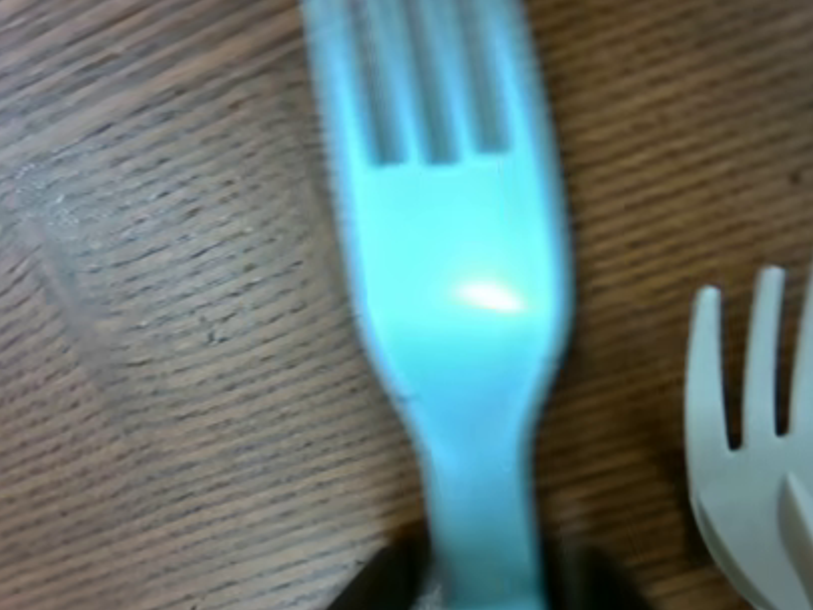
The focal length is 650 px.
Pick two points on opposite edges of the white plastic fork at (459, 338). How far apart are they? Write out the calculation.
Actual size ≈ 2.6 cm
Endpoints: (367, 355), (569, 320)
Size in pixels = √((569 − 367)² + (355 − 320)²) = 205 px
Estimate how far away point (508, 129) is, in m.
0.075
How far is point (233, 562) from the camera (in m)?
0.099
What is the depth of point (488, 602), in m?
0.092
